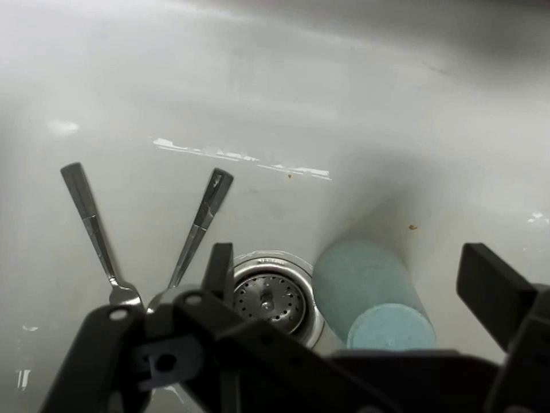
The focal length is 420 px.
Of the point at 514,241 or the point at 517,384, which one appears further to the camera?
the point at 514,241

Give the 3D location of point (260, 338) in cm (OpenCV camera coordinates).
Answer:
(-0.3, 2.9, 9.2)

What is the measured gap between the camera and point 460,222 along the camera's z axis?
419mm

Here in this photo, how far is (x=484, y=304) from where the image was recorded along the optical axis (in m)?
0.142

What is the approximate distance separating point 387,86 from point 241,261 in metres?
0.222

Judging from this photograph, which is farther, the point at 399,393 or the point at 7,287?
the point at 7,287

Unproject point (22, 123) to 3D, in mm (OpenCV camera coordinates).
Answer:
(-229, -76, 378)

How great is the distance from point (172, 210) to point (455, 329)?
0.311 m

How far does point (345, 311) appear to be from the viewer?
318 millimetres

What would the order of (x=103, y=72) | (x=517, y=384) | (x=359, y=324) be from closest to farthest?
(x=517, y=384) < (x=359, y=324) < (x=103, y=72)

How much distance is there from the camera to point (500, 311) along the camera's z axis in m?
0.133

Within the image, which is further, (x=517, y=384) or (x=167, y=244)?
(x=167, y=244)

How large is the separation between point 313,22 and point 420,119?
0.137 metres

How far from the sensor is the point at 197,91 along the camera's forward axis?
1.305 feet

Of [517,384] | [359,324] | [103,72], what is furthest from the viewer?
[103,72]

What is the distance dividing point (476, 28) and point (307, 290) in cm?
30.0

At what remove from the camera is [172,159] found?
404 millimetres

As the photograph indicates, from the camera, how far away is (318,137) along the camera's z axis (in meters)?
0.409

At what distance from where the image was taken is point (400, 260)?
0.421 m

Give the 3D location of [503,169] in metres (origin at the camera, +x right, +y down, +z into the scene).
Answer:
(0.222, -0.036, 0.412)

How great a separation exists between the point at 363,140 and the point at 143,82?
21.6 centimetres

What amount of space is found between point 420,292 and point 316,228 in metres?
0.125

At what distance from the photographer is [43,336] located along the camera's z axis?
412mm
